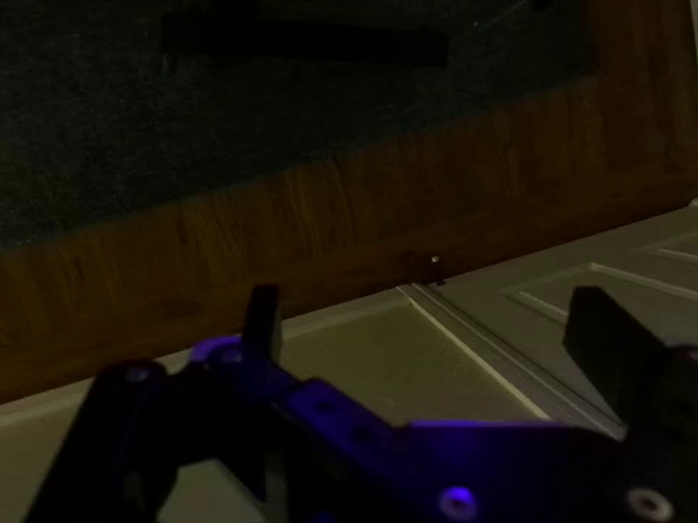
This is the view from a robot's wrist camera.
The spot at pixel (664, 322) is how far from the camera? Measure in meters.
0.927 meters
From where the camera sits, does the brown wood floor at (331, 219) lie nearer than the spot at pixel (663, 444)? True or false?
false
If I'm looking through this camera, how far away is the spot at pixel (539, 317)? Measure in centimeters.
107.1 centimeters
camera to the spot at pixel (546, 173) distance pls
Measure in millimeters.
1444 millimeters
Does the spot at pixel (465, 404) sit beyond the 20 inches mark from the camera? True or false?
true
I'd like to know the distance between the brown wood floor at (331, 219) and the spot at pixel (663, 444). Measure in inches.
50.7 inches
